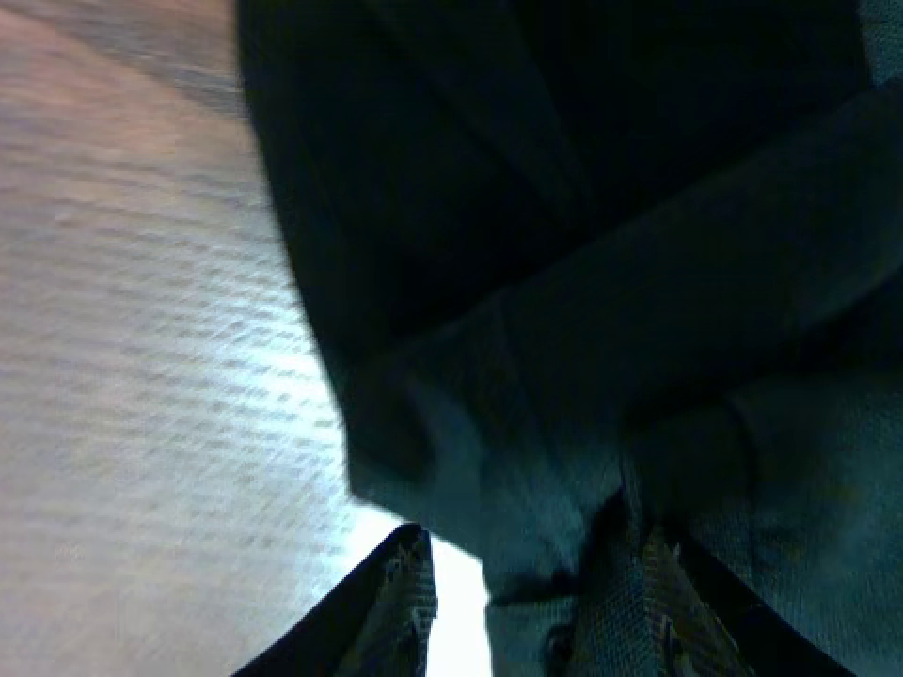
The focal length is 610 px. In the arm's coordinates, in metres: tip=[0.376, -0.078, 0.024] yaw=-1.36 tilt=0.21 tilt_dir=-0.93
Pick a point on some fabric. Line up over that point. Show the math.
Fabric: pixel (646, 266)
Spot straight below the gripper: (528, 533)
Gap right in the image: about 0.017 m
Gap up in the image: about 0.044 m
Image right, in the arm's axes = (cos(yaw), sin(yaw)) = (cos(-1.36), sin(-1.36)) = (0.209, -0.978)
Image up, in the arm's axes = (-sin(yaw), cos(yaw)) = (0.978, 0.209)
Move = gap right * image right + gap up * image up = 0.017 * (0.209, -0.978) + 0.044 * (0.978, 0.209) = (0.047, -0.007) m
Goal = tip + move = (0.376, -0.078) + (0.047, -0.007) = (0.423, -0.085) m
Length of the move = sqrt(0.047^2 + (-0.007)^2) = 0.048 m
Lined up before the move (within 0.02 m)? 0.048 >= 0.02, so no
